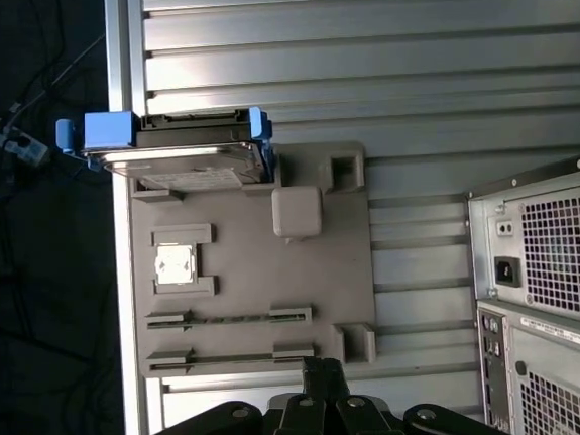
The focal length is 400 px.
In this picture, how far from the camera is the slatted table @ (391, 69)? 15.2 inches.
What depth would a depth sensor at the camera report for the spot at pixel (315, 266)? 14.5 inches.
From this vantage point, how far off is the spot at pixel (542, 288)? 11.3 inches.
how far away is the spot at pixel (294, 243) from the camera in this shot 14.5 inches.
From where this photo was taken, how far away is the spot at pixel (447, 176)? 14.9 inches.
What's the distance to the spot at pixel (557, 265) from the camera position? 10.7 inches.
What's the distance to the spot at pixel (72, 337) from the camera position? 46.0 inches.
